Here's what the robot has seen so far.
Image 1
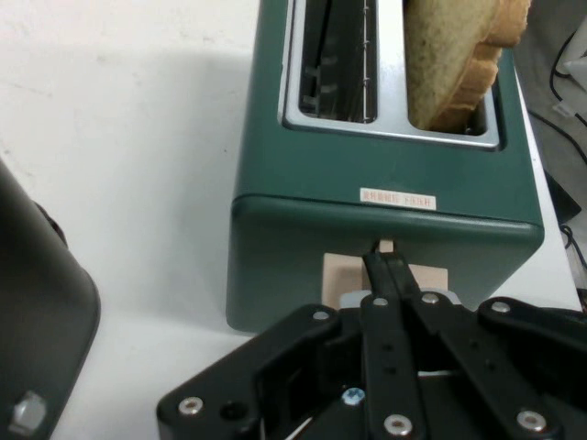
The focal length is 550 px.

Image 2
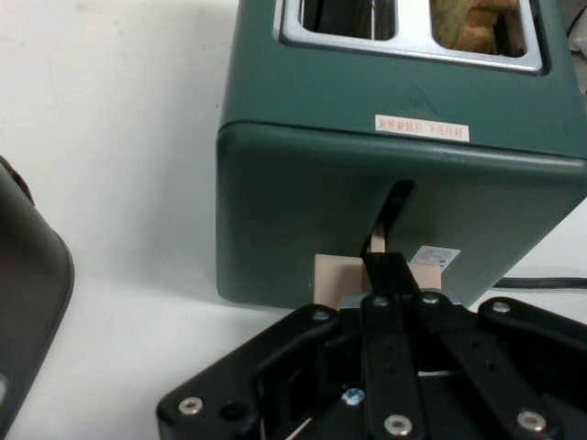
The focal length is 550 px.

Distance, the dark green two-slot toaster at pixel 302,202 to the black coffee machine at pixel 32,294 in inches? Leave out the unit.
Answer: 6.0
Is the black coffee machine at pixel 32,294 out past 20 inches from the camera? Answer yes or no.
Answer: no
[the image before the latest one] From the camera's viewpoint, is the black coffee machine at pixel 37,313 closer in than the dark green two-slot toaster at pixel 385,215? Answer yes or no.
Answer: no
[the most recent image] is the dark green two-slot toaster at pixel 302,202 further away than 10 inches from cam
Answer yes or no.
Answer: no
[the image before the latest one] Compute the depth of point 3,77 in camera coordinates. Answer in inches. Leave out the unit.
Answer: 18.4
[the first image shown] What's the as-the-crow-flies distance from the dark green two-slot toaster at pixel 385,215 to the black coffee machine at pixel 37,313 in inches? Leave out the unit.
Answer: 6.8
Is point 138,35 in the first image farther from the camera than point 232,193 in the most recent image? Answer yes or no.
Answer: yes
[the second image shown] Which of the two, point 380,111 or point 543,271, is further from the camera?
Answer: point 543,271
